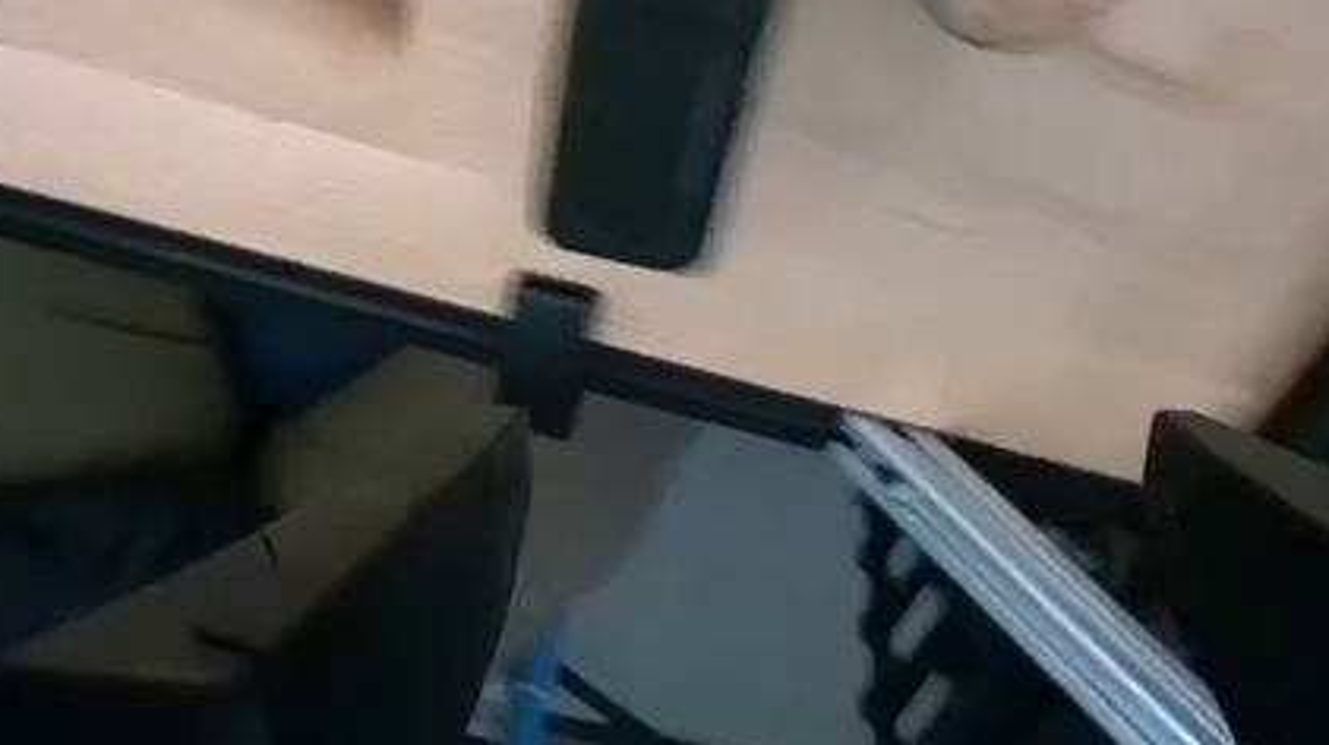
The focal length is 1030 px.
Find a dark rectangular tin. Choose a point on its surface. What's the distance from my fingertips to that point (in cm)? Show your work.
Where the fingertips would meet: at (842, 444), depth: about 10.9 cm
Dark rectangular tin: at (667, 74), depth: about 15.3 cm
Ahead = object depth - fingertip depth = 15.3 - 10.9 = 4.4 cm
Right of the fingertips: about -2.2 cm
Down from the fingertips: about -4.8 cm
Distance = sqrt(ahead^2 + right^2 + down^2) = sqrt(4.4^2 + (-2.2)^2 + (-4.8)^2) = 6.9 cm
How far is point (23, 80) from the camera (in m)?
0.25
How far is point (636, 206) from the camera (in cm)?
16.7
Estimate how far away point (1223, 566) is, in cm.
9.0
